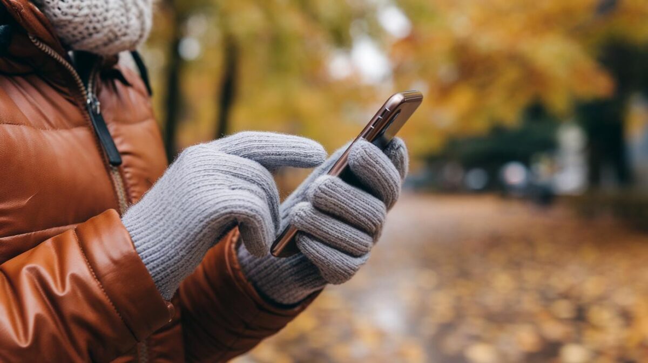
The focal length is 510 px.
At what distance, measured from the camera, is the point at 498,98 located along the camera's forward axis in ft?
28.3

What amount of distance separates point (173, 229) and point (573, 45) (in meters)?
8.68

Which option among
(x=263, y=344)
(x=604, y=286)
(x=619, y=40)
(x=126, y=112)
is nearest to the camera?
(x=126, y=112)

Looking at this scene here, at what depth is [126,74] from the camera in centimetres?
134

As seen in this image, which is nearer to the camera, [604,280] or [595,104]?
[604,280]

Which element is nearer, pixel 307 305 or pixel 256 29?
pixel 307 305

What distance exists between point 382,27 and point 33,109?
4439 millimetres

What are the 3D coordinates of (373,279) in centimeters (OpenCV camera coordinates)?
(67, 132, 690)

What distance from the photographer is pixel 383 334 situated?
14.6 ft

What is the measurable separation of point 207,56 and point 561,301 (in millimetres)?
5021

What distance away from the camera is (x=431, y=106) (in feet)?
31.6

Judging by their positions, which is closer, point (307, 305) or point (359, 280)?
point (307, 305)

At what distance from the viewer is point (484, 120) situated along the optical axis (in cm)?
1004

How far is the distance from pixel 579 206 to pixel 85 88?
49.4ft

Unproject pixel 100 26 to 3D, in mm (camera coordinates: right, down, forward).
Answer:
(-454, -314, 1036)

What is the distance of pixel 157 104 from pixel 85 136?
7379 mm

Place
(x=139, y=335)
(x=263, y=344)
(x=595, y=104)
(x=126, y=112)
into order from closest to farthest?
(x=139, y=335)
(x=126, y=112)
(x=263, y=344)
(x=595, y=104)

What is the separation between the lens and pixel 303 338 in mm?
4375

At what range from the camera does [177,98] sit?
5.90 metres

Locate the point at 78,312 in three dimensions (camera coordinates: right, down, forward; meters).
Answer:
(-0.40, 0.21, 0.83)

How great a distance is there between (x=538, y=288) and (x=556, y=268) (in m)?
1.38

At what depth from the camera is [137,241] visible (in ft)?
2.97

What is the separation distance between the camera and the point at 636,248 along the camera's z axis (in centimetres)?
888
